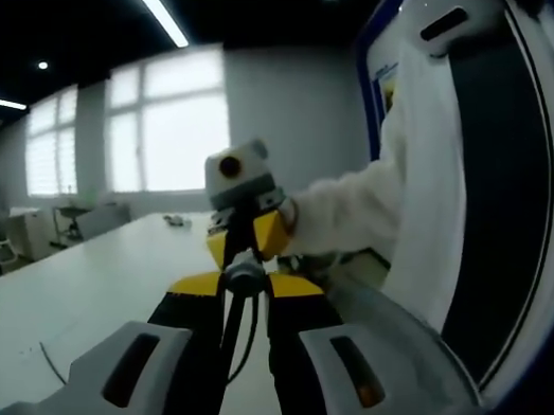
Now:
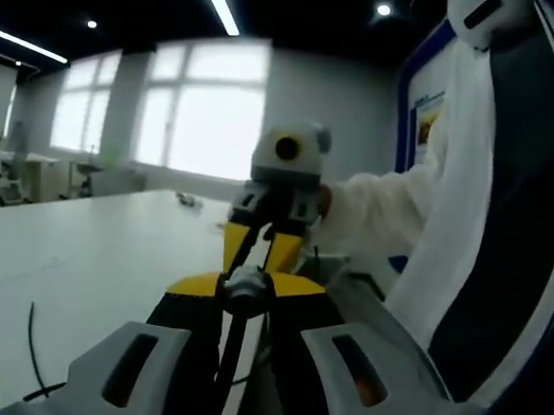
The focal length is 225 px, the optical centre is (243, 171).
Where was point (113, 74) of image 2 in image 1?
[74, 110]
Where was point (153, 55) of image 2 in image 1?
[108, 83]
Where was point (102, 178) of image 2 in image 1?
[88, 219]
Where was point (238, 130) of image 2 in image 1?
[208, 139]
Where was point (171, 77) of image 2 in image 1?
[130, 102]
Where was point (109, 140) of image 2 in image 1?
[84, 177]
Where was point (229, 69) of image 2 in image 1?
[186, 81]
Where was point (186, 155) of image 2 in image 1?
[162, 174]
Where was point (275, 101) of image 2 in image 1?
[237, 103]
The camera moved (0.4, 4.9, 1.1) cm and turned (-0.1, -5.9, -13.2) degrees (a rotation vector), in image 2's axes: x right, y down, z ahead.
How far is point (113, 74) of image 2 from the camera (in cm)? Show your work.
Same point in image 1: (74, 110)
Lens distortion: too large to triangulate
Estimated depth ≈ 281.1 cm
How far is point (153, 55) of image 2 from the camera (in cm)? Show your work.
Same point in image 1: (108, 83)
Lens distortion: too large to triangulate
Estimated depth ≈ 269.9 cm
